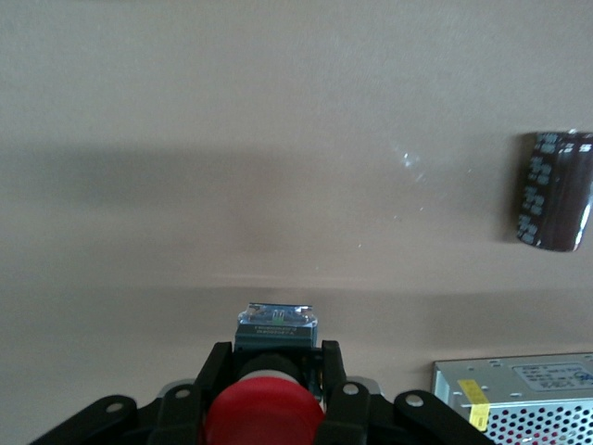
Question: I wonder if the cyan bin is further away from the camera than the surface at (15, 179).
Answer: No cyan bin in view.

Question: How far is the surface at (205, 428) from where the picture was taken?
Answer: Approx. 107 mm.

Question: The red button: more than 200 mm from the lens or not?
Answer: No.

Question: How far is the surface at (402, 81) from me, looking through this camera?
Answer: Approx. 184 mm.

